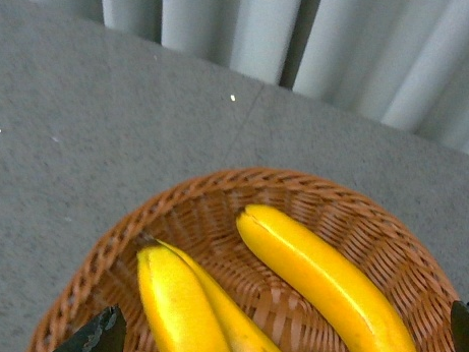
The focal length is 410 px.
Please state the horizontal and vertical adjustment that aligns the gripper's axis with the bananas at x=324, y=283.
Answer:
Right: 5.0 centimetres, then down: 11.1 centimetres
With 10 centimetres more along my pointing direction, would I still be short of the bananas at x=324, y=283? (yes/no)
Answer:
Yes
